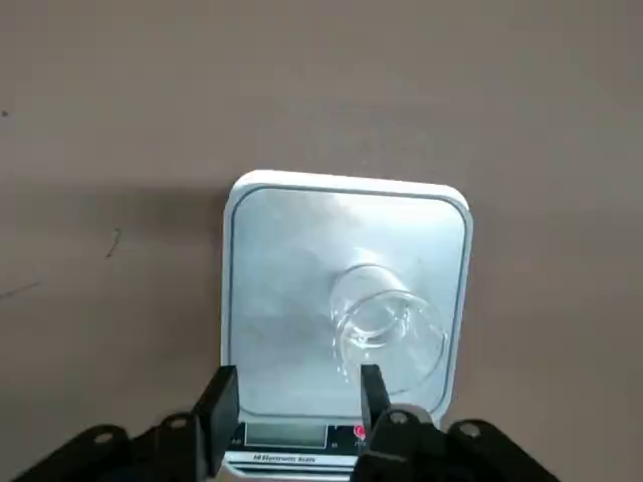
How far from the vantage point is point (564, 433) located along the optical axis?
29.1 centimetres

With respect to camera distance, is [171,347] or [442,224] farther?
[171,347]

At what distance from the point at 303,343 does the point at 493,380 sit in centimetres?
14.7

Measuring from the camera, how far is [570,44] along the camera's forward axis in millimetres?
244

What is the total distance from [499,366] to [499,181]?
132 millimetres

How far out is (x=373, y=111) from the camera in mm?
244

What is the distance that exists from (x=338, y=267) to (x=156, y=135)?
13.8 cm

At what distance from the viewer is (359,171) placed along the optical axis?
9.76 inches

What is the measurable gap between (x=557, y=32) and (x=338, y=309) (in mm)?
221

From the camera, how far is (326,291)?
23.1cm

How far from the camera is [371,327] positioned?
0.237 m

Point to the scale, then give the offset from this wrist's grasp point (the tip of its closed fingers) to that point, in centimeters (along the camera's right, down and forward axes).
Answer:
(301, 231), offset (-0.3, -6.1, 6.7)

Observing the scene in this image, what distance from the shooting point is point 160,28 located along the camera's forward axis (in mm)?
228

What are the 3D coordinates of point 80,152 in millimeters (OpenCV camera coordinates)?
(-148, -56, 237)

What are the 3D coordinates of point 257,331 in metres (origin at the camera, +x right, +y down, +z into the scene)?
(-0.039, 0.053, 0.231)

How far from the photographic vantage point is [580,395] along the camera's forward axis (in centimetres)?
28.6

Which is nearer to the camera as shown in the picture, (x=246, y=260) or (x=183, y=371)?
(x=246, y=260)

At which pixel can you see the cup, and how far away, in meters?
(388, 325), 0.238 meters

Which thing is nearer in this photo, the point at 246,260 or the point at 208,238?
the point at 246,260
